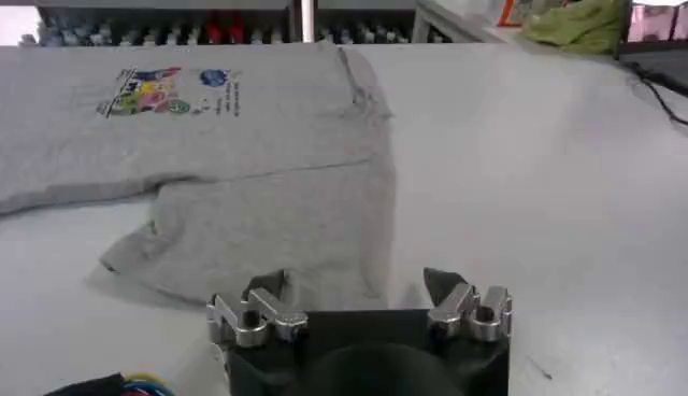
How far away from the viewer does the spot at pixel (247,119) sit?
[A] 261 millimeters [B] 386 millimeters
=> [B]
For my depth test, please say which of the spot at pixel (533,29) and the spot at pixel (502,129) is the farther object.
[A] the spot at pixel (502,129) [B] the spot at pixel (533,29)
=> [B]
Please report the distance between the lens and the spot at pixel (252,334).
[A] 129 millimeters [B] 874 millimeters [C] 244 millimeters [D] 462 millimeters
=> [A]
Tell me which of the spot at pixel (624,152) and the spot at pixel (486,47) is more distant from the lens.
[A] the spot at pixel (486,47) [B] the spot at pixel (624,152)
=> [A]
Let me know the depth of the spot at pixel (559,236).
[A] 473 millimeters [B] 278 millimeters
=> [B]
